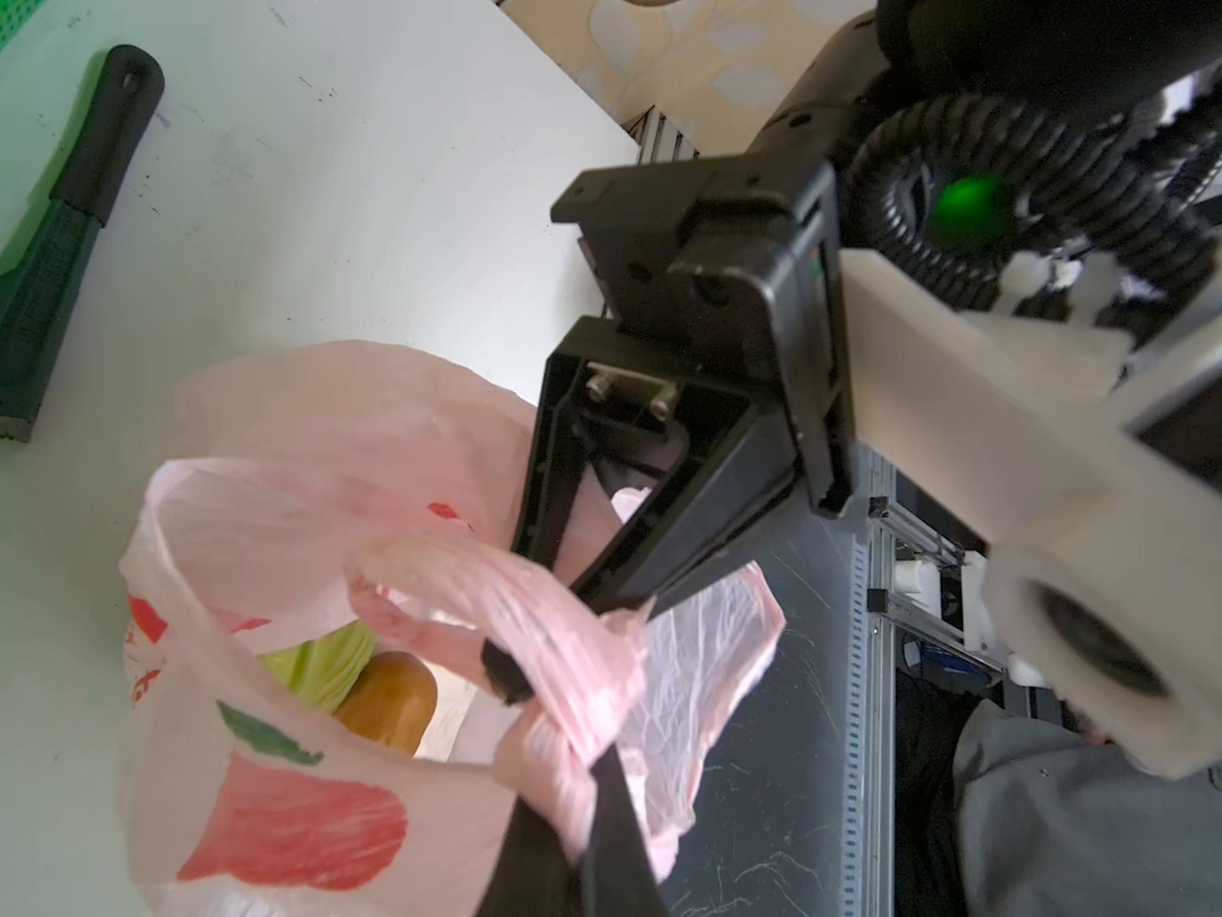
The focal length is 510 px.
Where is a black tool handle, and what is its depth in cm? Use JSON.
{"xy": [130, 84], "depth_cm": 30.0}
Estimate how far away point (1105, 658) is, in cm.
7.7
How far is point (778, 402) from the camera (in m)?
0.103
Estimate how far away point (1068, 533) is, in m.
0.071
